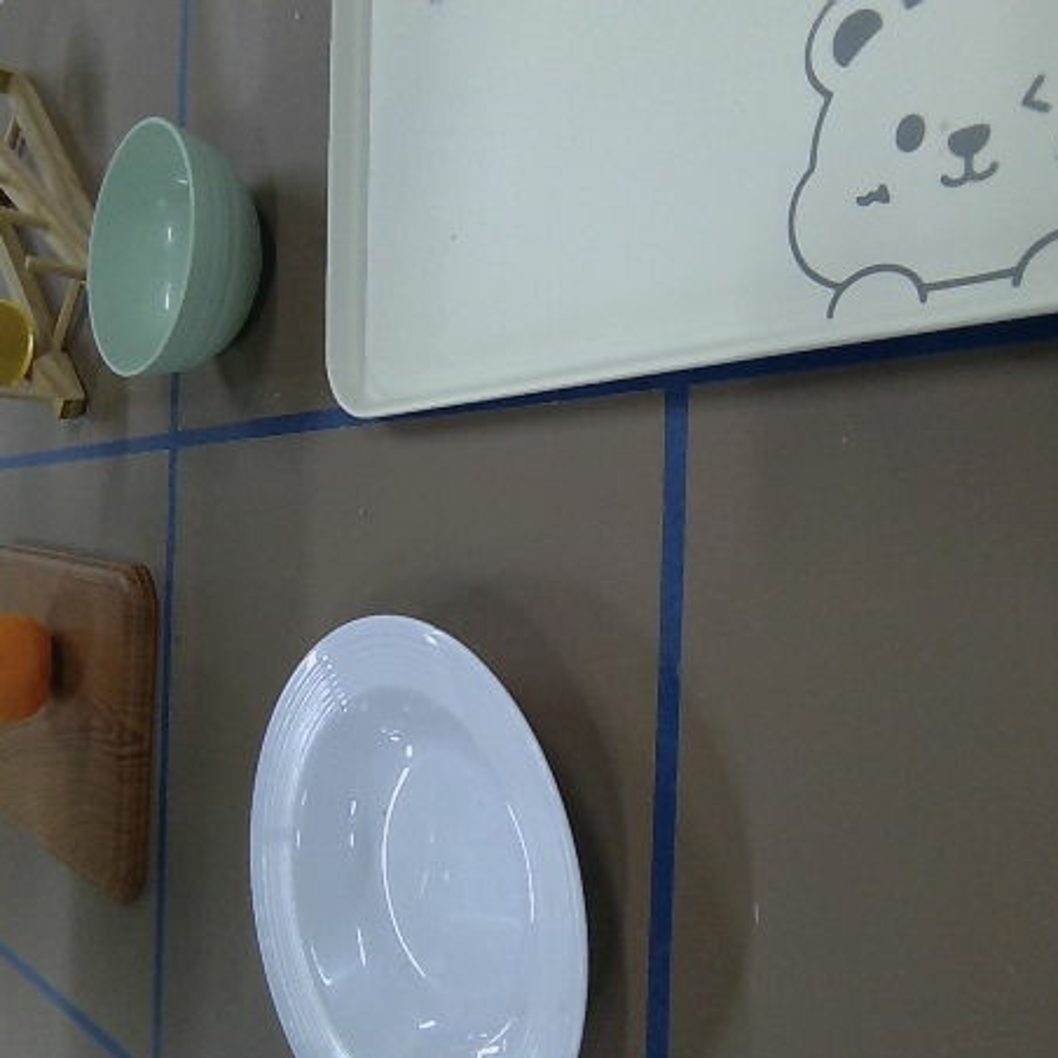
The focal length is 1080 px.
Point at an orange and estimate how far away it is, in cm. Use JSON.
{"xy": [5, 644], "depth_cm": 72.8}
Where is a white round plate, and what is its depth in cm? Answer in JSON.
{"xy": [415, 867], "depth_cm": 46.3}
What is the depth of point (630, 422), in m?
0.388
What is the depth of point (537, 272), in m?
0.422
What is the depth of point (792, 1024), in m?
0.335
